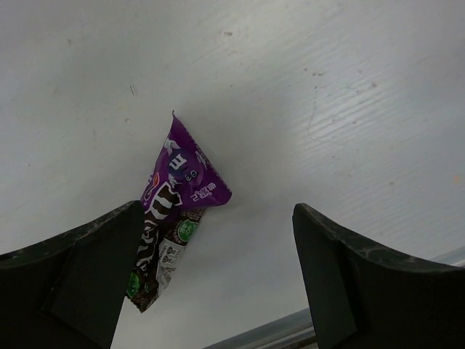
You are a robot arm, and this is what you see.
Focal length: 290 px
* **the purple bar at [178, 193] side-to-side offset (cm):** left 2
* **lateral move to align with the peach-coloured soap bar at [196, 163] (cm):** no peach-coloured soap bar in view
